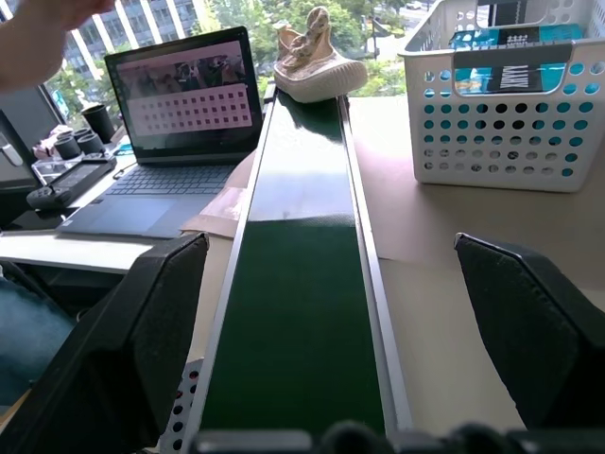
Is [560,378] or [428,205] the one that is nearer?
[560,378]

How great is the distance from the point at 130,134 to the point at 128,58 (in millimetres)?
150

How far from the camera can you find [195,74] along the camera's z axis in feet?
2.022

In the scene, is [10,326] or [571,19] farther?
[10,326]

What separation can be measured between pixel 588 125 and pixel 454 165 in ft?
0.350

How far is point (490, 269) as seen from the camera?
86 millimetres

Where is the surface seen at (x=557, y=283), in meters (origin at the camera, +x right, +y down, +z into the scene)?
(0.048, 0.011, 0.070)

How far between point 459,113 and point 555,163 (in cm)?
9.3

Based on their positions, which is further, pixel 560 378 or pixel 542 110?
pixel 542 110

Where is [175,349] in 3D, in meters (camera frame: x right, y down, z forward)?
(-0.027, 0.025, 0.077)

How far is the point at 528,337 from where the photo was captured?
7.0 cm

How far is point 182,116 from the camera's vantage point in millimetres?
670

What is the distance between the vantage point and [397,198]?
371mm

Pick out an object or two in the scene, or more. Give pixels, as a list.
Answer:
- shoe (317,57)

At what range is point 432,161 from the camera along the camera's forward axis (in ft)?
1.192

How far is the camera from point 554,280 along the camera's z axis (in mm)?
71

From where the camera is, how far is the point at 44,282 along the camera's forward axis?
65.8cm

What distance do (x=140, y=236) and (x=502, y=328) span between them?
21.54 inches
